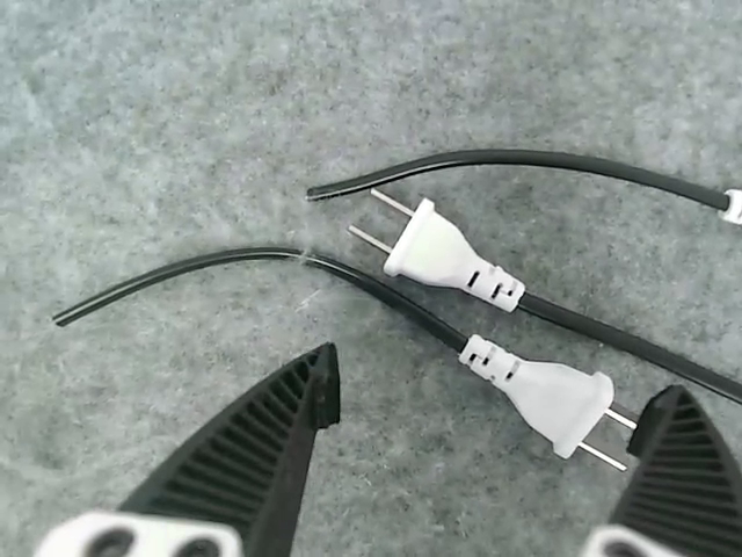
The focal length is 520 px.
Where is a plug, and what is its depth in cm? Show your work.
Position in the image: (431, 252)
Opposite edges: (429, 285), (448, 220)
Size in pixels = sqrt((448 - 429)^2 + (285 - 220)^2) = 68 px
Real size: about 1.9 cm
Distance from the camera = focal length * real size / size in pixels = 520 * 1.9 / 68 = 14.5 cm
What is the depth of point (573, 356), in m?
0.157
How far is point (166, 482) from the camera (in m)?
0.084
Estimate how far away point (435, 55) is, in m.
0.171
